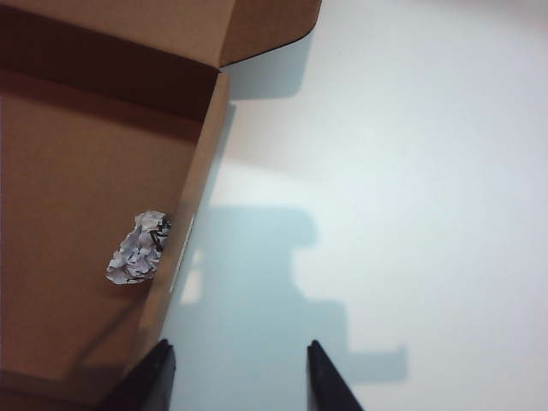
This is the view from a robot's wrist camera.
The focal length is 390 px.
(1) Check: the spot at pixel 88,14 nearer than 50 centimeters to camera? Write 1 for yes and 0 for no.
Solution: 1
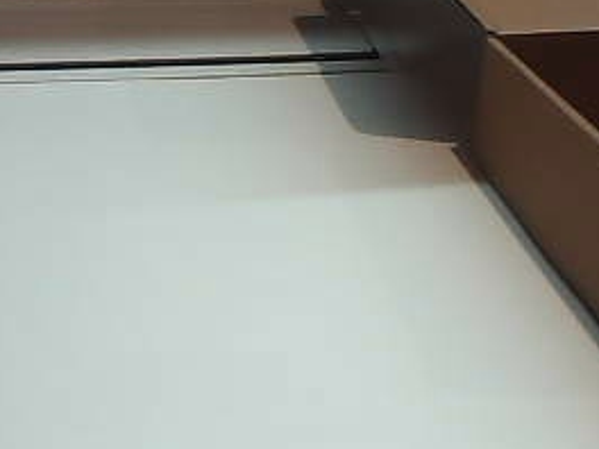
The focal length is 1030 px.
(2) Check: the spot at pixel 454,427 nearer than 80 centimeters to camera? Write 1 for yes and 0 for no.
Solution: 1
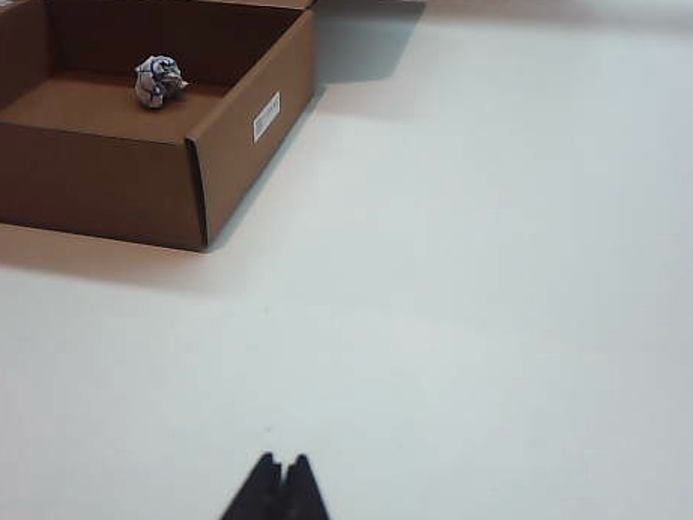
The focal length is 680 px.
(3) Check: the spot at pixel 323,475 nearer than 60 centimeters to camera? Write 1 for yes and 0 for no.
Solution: 1
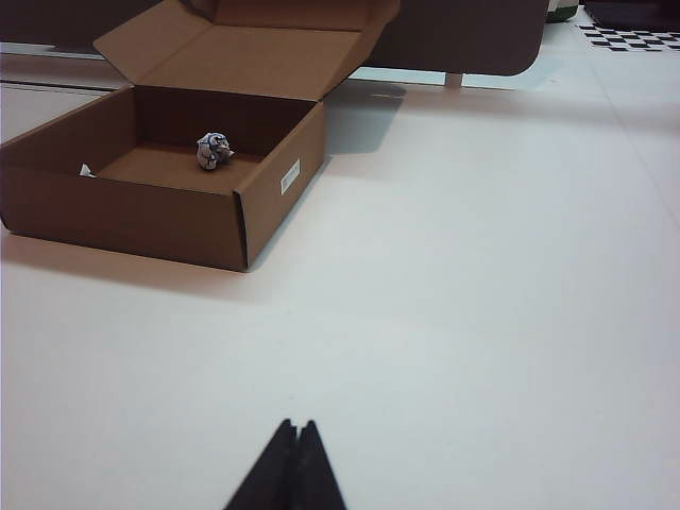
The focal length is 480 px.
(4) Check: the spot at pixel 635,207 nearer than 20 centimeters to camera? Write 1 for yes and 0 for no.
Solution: 0
